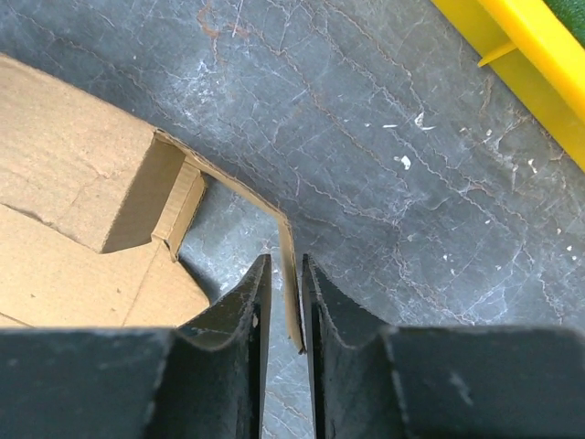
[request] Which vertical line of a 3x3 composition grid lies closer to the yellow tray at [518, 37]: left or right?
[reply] right
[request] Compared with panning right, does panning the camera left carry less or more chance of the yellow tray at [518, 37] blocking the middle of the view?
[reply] less
